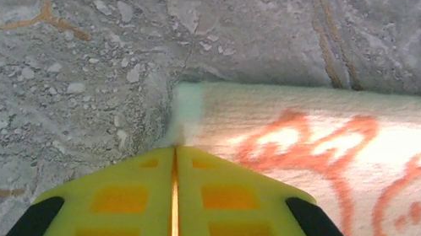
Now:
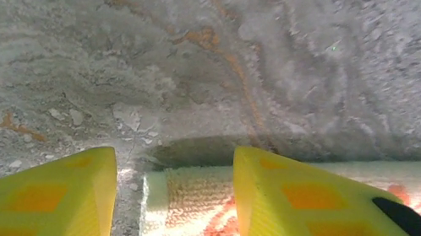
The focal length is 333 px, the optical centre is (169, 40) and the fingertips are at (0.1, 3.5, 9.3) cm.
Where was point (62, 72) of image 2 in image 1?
out of view
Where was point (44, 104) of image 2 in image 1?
out of view
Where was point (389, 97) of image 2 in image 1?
out of view
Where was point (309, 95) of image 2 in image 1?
[390, 0]
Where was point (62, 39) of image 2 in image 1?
out of view
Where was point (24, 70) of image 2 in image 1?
out of view
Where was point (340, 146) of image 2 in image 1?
out of view
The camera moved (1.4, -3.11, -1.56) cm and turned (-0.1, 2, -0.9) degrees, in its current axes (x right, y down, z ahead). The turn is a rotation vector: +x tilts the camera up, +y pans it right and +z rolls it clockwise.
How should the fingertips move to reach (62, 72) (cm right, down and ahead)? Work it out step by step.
In image 1: out of view, so can't triangulate
Estimated depth ≈ 9.7 cm
Right of the camera = (x - centre x) × depth / focal length = (62 - 169) × 9.7 / 333 = -3.1 cm
Down from the camera = (y - centre y) × depth / focal length = (72 - 40) × 9.7 / 333 = 0.9 cm
Offset = (right, down, depth) - fingertips = (-3.1, 0.9, 9.7) - (0.1, 3.5, 9.3) = (-3.2, -2.6, 0.4) cm
If I closed now, would that point be between the fingertips? no
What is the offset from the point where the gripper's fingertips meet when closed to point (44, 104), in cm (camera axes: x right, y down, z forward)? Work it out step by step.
In image 1: out of view, so can't triangulate
Estimated depth ≈ 9.8 cm
Right of the camera = (x - centre x) × depth / focal length = (44 - 169) × 9.8 / 333 = -3.7 cm
Down from the camera = (y - centre y) × depth / focal length = (104 - 40) × 9.8 / 333 = 1.9 cm
Offset = (right, down, depth) - fingertips = (-3.7, 1.9, 9.8) - (0.1, 3.5, 9.3) = (-3.8, -1.6, 0.5) cm
If I closed now, would that point be between the fingertips? maybe
